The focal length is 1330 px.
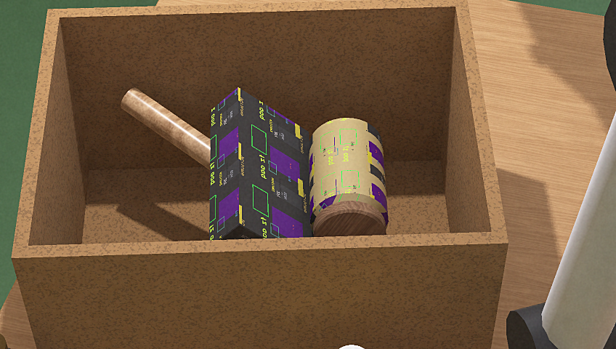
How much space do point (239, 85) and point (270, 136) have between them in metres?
0.10

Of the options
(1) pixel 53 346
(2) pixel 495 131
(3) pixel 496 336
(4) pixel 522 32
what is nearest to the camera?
(1) pixel 53 346

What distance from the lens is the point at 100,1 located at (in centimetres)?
280.2

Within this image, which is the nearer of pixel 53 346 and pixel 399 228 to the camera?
pixel 53 346

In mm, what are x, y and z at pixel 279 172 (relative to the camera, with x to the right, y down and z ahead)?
(-26, -2, 1225)

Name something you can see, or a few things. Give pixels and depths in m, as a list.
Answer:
- box [257, 172]: 1.199 m

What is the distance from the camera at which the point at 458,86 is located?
1.25 m

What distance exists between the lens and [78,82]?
1.32m

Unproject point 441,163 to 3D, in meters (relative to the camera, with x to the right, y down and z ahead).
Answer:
(0.142, -0.012, 1.415)

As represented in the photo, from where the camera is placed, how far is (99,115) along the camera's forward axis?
1356mm

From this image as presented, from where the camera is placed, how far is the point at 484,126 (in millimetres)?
1157

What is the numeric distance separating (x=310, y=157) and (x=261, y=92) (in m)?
0.12

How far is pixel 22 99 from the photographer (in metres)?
2.61

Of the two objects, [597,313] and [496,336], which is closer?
[597,313]

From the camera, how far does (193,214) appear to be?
1.38 metres

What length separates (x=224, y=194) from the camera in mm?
1179

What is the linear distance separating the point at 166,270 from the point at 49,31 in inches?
11.57

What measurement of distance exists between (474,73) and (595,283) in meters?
0.32
